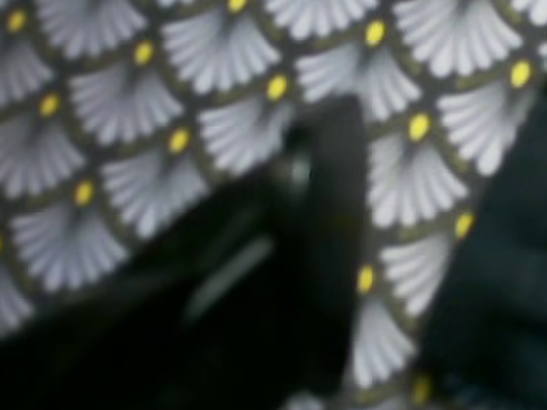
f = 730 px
1. Depth reading at the point at (135, 120)?
[a] 51 mm
[b] 410 mm
[c] 205 mm
[d] 102 mm
[c] 205 mm
2. Depth reading at the point at (206, 184)?
[a] 196 mm
[b] 319 mm
[a] 196 mm
3. Depth reading at the point at (426, 94)?
[a] 176 mm
[b] 267 mm
[a] 176 mm
